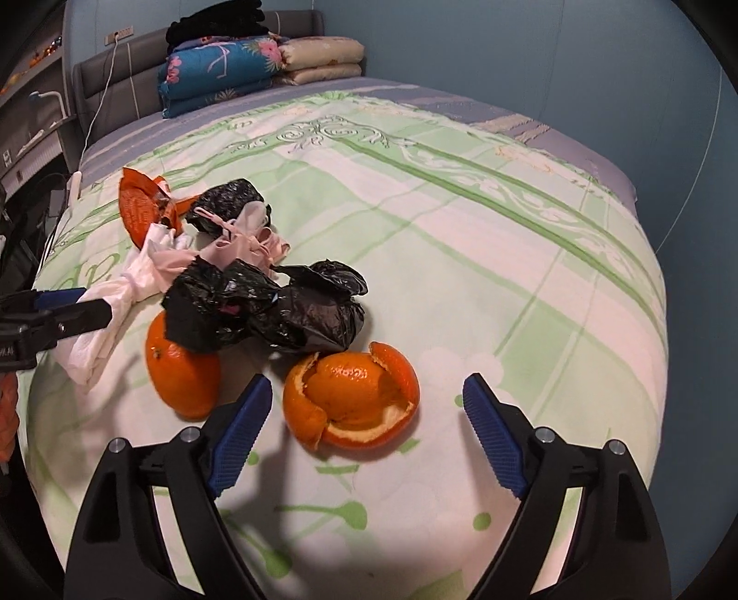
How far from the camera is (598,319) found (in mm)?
167

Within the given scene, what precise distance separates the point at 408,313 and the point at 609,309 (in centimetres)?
17.6

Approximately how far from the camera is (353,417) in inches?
4.48

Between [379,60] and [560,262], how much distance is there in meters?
1.93

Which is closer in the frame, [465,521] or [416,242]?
[465,521]

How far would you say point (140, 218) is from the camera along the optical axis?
19.0 centimetres

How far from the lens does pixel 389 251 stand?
227 mm

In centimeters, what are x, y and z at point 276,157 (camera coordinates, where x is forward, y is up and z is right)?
(36.7, 21.1, -13.8)

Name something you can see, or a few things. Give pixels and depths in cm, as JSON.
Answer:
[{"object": "peeled orange", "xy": [353, 399], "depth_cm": 11.5}, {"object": "green-patterned bed", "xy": [508, 259], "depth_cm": 21.7}]

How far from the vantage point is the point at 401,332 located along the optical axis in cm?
17.4

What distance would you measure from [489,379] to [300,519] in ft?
0.41

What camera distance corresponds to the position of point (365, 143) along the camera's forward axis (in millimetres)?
396

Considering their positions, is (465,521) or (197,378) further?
(197,378)

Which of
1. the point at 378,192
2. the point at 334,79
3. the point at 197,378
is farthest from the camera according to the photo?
the point at 334,79

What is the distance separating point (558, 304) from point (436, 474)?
15.1 centimetres

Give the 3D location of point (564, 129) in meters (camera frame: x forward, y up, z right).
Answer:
(0.938, 0.827, 0.949)

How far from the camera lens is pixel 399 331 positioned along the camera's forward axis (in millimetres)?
174

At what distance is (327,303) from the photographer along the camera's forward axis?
142 mm
